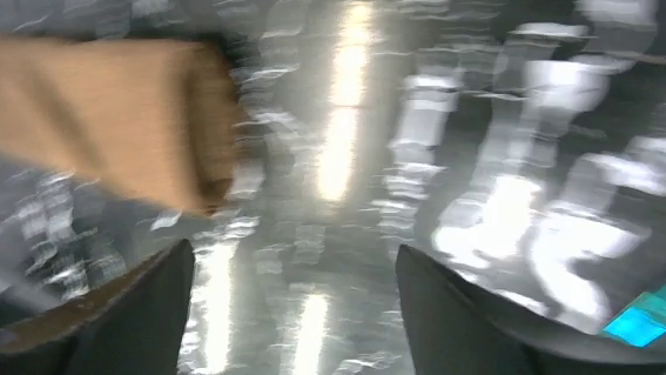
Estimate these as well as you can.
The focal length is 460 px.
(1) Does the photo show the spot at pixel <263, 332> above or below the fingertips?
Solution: The spot at pixel <263, 332> appears below the fingertips in the photo.
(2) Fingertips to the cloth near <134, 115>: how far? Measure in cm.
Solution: The cloth near <134, 115> is 13.9 cm away.
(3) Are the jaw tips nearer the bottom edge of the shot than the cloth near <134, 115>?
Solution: Yes.
